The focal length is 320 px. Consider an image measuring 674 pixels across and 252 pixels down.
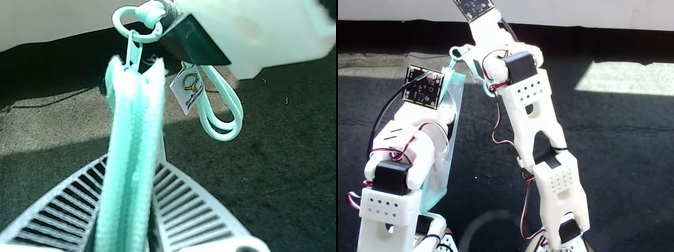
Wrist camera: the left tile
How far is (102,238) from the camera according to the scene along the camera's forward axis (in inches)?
3.87

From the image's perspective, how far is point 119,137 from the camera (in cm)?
10.6

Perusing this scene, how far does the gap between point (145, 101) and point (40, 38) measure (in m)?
0.325

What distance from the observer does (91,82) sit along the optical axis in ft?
1.521

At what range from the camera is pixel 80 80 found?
463 mm

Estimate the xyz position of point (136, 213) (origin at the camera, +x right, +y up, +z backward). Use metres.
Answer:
(-0.010, -0.028, -0.103)

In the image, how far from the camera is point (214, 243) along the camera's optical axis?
0.281 feet

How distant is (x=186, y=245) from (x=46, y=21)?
0.353 metres

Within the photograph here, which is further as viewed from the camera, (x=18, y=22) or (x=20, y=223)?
(x=18, y=22)

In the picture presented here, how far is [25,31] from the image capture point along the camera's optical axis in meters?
0.372

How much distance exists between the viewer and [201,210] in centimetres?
10.1

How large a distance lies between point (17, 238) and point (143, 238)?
0.036m

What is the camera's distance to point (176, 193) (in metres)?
0.109

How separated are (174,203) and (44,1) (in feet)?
1.074

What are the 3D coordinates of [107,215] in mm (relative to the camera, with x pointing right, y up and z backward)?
(-19, -27, -100)

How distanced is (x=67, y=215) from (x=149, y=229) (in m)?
0.026

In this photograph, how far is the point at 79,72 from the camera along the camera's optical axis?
0.463 m

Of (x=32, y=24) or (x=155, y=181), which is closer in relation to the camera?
(x=155, y=181)

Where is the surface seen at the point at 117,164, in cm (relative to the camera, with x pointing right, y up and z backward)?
(-1.6, -1.2, -10.4)
